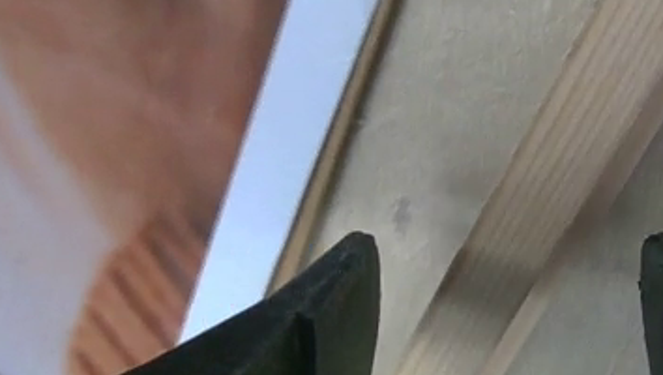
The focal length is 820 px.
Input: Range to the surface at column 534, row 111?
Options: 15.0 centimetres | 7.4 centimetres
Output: 15.0 centimetres
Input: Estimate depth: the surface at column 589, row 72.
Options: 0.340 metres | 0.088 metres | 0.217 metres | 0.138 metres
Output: 0.138 metres
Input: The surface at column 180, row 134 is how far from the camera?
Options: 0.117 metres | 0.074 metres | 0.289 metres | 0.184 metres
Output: 0.184 metres
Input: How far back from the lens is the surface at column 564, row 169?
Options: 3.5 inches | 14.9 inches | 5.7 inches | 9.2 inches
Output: 5.7 inches
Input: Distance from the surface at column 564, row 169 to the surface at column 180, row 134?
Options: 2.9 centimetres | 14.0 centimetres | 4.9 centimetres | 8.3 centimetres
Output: 8.3 centimetres
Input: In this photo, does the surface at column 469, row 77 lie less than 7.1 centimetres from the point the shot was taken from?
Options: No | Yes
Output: No
